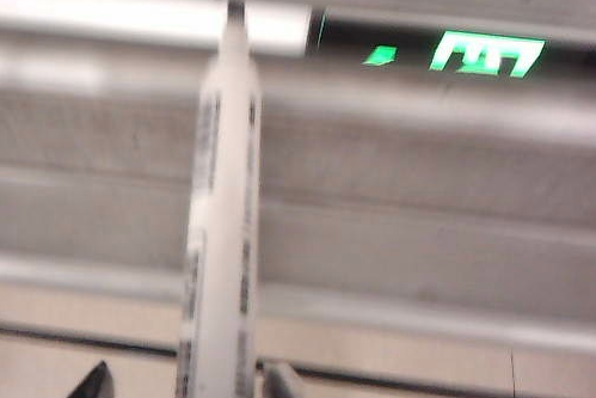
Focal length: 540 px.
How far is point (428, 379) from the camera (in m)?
1.00
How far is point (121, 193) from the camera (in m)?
0.14
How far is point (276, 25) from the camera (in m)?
0.14
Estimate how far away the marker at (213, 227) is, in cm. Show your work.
Physical size ≈ 1.5 cm
Endpoints: (187, 226), (258, 231)
Size in the image = sqrt((258 - 187)^2 + (231 - 226)^2) = 71 px
Depth = focal length * physical size / size in the image = 540 * 1.5 / 71 = 11.4 cm
